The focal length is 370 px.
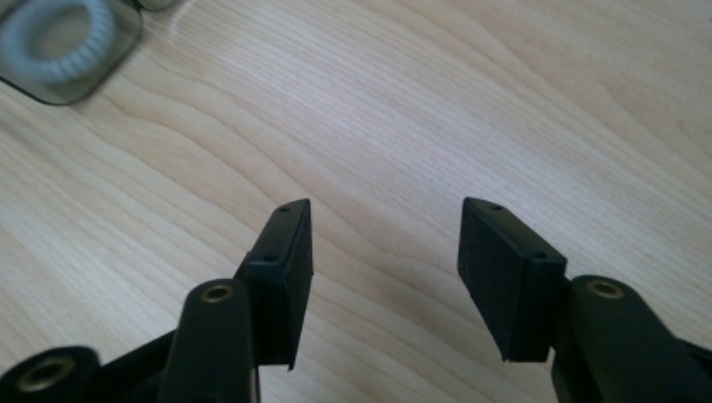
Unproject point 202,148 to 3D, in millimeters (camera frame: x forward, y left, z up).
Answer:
(162, 68, 23)

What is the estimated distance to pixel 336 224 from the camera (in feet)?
0.490

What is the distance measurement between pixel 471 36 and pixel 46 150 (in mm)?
203

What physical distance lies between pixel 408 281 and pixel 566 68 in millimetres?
120

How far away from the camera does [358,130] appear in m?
0.160

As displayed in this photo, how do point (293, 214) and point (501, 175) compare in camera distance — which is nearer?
point (293, 214)

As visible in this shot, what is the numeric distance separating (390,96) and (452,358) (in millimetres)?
111

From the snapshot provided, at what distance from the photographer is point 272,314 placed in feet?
0.238

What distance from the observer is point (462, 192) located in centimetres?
15.0

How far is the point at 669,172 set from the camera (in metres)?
0.148

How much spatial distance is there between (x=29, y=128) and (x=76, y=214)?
2.06 inches

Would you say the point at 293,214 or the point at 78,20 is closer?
the point at 293,214

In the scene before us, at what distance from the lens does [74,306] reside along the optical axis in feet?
0.478

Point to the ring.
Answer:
[59, 39]

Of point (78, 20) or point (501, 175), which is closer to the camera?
point (501, 175)

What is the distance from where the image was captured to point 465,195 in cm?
15.0

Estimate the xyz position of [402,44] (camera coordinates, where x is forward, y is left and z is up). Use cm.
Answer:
(17.1, -2.2, 7.4)

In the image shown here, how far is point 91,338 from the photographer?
14.2cm
